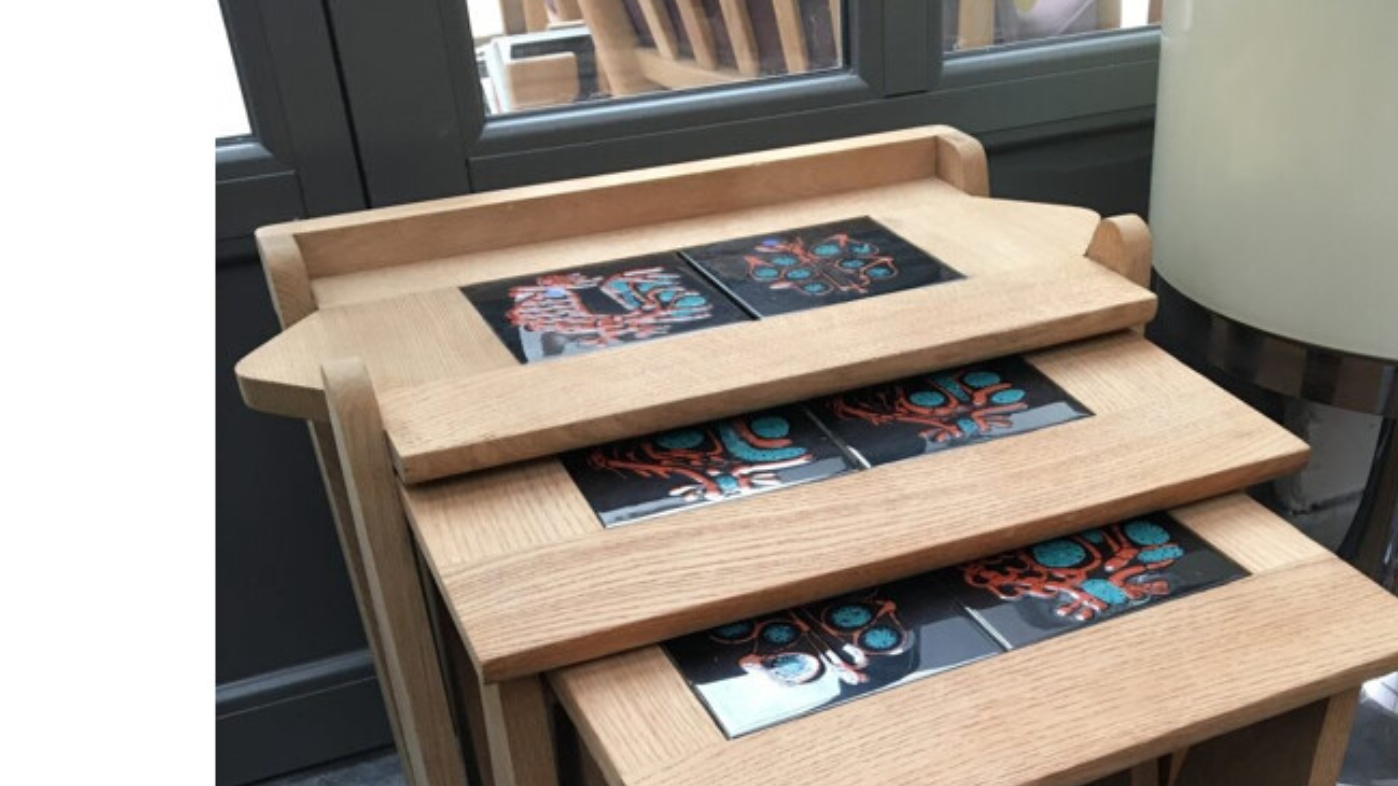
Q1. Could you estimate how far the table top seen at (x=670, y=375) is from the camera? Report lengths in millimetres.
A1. Its depth is about 1220 millimetres.

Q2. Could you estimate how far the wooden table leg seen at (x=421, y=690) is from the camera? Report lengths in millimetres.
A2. Its depth is about 1277 millimetres.

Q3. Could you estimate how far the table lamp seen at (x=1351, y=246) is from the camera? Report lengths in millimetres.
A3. Its depth is about 1382 millimetres.

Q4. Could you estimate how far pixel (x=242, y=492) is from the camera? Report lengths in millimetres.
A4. Its depth is about 1568 millimetres.

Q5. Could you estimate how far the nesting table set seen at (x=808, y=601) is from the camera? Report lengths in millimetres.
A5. Its depth is about 1136 millimetres.

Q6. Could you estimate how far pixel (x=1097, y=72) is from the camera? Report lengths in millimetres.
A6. Its depth is about 1706 millimetres.

